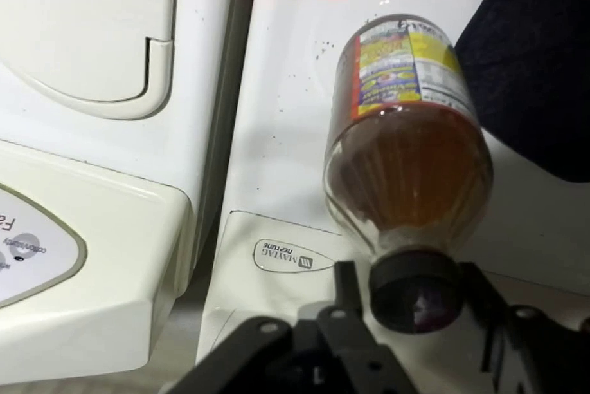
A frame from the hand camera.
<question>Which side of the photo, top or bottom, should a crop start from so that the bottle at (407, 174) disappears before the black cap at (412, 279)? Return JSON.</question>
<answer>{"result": "top"}</answer>
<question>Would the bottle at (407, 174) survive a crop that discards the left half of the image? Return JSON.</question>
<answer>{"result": "yes"}</answer>
